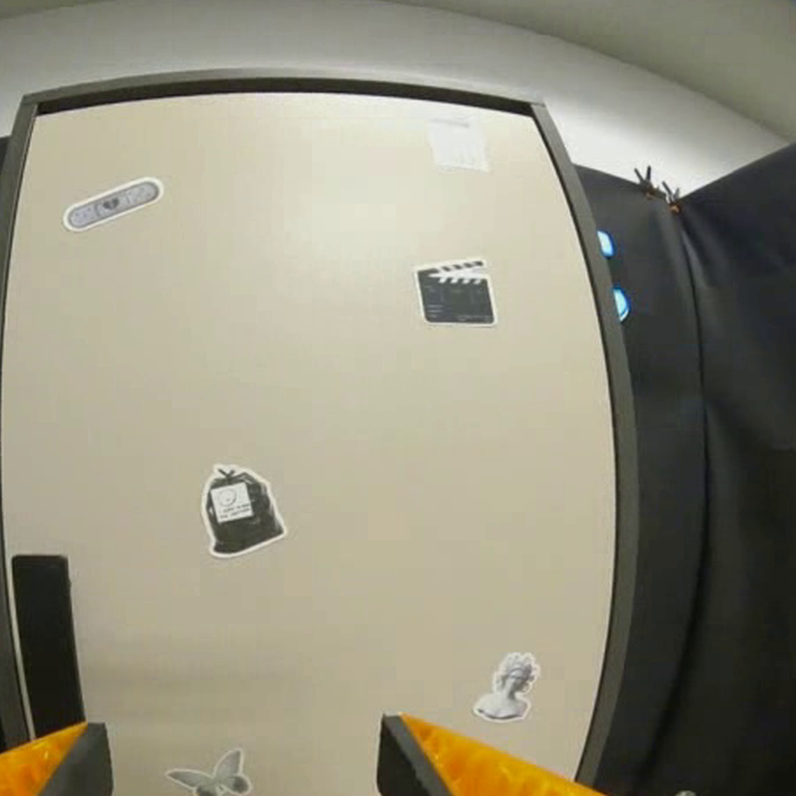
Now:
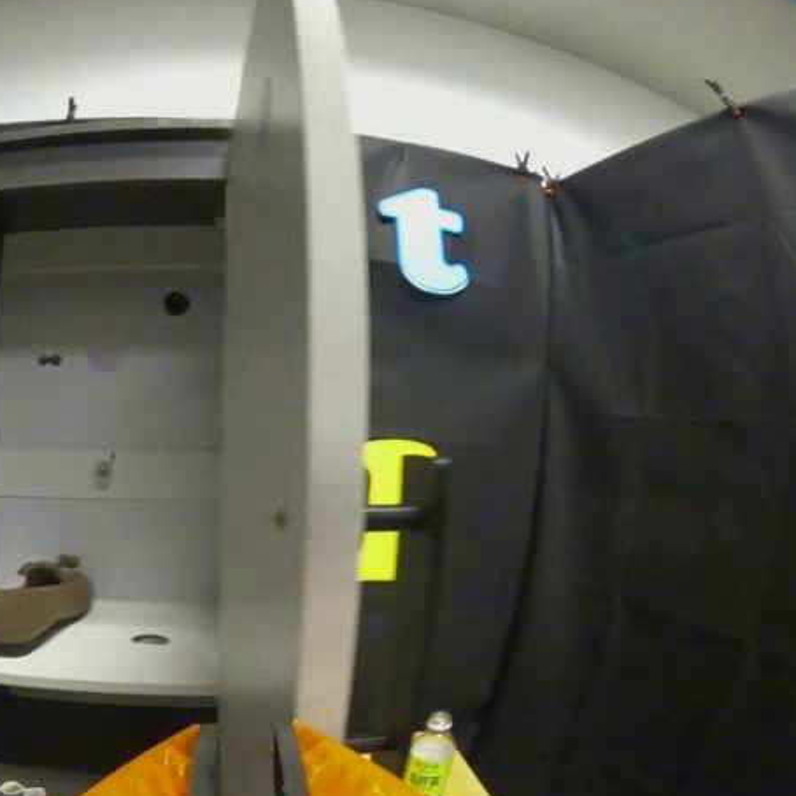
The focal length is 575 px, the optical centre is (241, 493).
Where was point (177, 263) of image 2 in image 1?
hidden
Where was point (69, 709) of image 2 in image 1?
out of view
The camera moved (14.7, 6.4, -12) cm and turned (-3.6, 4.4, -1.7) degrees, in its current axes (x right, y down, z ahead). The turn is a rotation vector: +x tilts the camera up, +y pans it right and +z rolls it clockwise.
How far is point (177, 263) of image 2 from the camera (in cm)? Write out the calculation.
Same point in image 1: hidden, so can't triangulate
Estimated depth ≈ 72.6 cm
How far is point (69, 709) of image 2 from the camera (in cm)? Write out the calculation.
Same point in image 1: out of view, so can't triangulate
Estimated depth ≈ 76.0 cm
